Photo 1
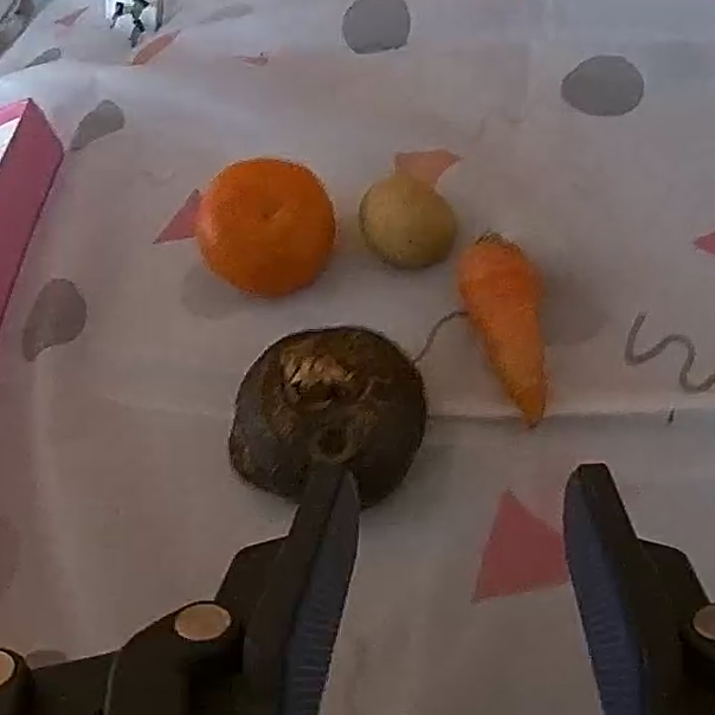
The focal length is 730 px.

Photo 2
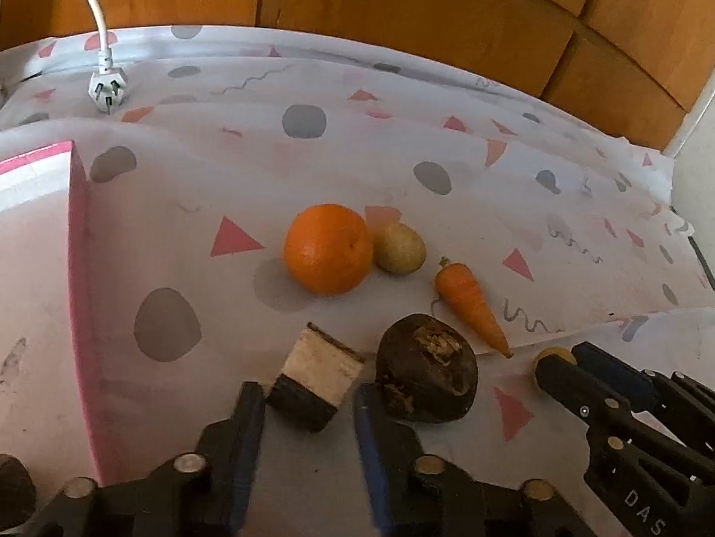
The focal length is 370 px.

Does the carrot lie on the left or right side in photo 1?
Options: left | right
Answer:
right
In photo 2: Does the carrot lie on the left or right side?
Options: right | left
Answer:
right
